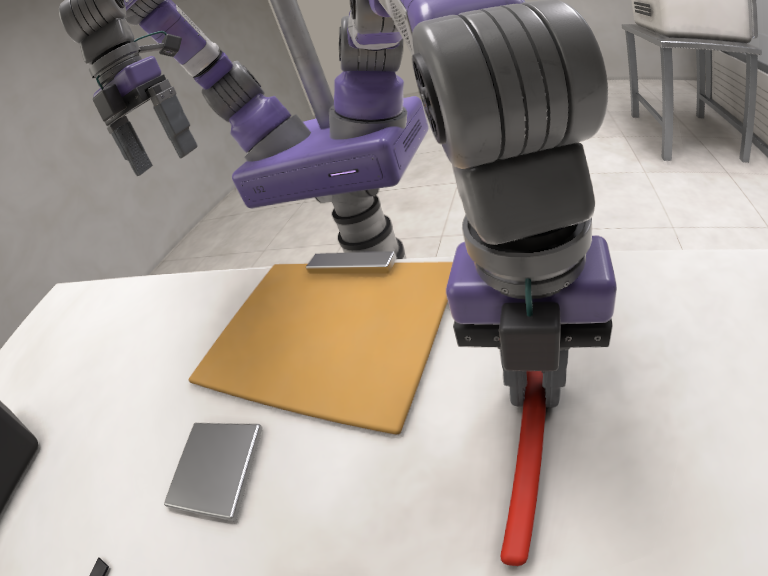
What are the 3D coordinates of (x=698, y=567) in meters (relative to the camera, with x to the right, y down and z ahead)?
(0.202, 0.180, 0.150)

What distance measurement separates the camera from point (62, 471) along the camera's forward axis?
0.368 m

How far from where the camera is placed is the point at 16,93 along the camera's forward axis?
5.456 feet

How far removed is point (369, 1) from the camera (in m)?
0.307

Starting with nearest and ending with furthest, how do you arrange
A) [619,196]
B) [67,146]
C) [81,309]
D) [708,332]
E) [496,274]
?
[496,274], [708,332], [81,309], [619,196], [67,146]

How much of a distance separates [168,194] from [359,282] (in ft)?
10.951

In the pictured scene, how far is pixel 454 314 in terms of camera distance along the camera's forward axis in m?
0.225

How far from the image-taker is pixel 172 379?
449mm

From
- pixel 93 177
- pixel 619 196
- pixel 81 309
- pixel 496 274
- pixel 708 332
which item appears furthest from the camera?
pixel 93 177

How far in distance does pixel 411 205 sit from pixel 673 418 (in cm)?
223.9

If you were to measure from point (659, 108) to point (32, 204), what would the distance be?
4990 millimetres

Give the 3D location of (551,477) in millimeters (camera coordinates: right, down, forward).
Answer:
(120, 135, 243)

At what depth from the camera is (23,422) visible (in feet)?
1.563

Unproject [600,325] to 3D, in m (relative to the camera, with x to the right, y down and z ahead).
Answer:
(0.121, 0.021, 0.197)

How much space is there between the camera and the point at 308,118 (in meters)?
5.110

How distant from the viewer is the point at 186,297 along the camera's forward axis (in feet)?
1.963

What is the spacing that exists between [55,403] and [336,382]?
21.24 inches

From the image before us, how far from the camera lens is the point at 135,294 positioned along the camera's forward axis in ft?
2.235

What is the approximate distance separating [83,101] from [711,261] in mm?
3571

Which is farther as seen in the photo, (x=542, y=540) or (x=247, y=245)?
(x=247, y=245)

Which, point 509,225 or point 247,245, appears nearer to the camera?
point 509,225

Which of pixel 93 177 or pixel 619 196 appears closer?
pixel 619 196

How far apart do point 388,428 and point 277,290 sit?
0.274m
